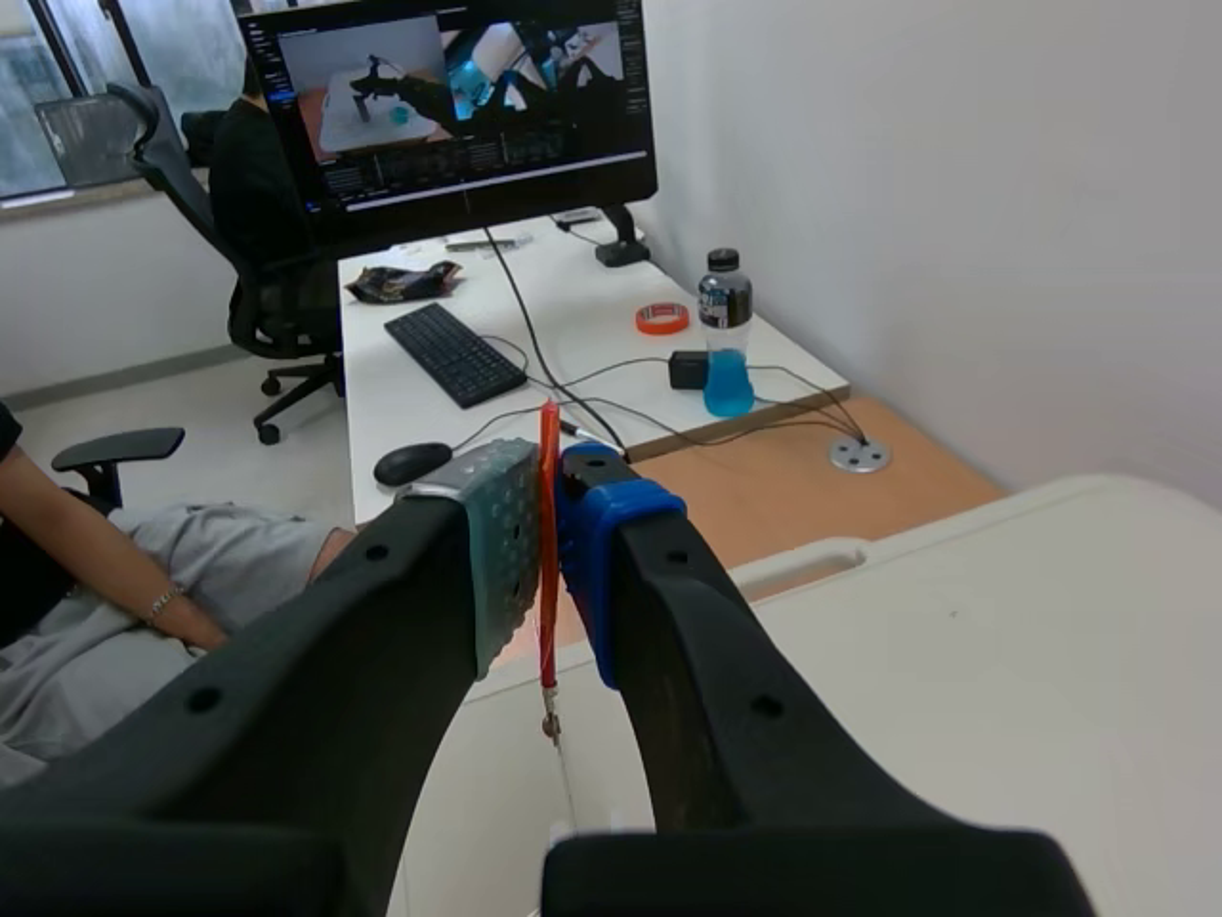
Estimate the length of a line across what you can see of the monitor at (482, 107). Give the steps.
Real size ≈ 58.8 cm
Endpoints: (281, 138), (645, 82)
Size in the image = √((645 − 281)² + (138 − 82)²) = 368 px
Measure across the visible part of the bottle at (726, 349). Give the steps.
Real size ≈ 22.5 cm
Endpoints: (726, 249), (726, 417)
Size in the image = 417 − 249 = 168 px
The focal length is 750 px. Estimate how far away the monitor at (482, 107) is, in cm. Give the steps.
Distance from the camera = focal length × real size ÷ size in the image = 750 × 58.8 ÷ 368 = 119.8 cm
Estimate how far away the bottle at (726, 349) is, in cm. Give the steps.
Distance from the camera = focal length × real size ÷ size in the image = 750 × 22.5 ÷ 168 = 100.4 cm
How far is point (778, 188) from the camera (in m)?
1.115
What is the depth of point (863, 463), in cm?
90.7
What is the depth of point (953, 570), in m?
0.463
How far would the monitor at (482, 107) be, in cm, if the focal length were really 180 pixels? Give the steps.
Distance from the camera = focal length × real size ÷ size in the image = 180 × 58.8 ÷ 368 = 28.8 cm
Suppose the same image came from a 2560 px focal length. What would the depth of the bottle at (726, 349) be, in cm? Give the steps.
Distance from the camera = focal length × real size ÷ size in the image = 2560 × 22.5 ÷ 168 = 342.9 cm
